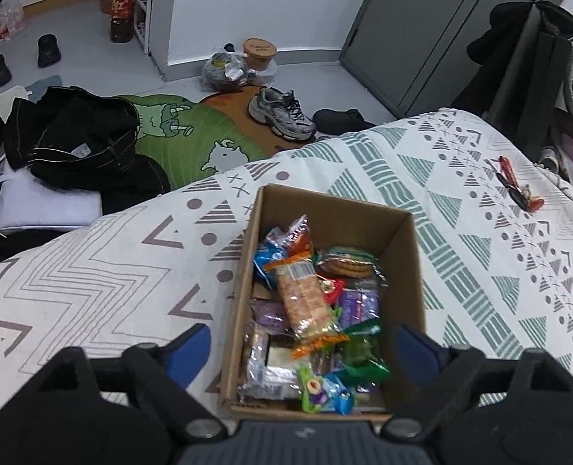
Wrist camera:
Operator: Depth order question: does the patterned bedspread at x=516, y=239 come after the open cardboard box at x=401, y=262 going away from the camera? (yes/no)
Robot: Yes
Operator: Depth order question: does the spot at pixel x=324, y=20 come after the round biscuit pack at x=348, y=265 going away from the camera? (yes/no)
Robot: Yes
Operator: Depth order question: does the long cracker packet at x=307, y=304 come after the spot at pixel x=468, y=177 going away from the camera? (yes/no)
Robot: No
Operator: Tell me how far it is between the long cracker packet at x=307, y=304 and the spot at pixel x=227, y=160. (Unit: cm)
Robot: About 83 centimetres
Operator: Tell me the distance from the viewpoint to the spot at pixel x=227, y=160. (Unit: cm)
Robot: About 105 centimetres
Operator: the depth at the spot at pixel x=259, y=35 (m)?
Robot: About 1.29 metres
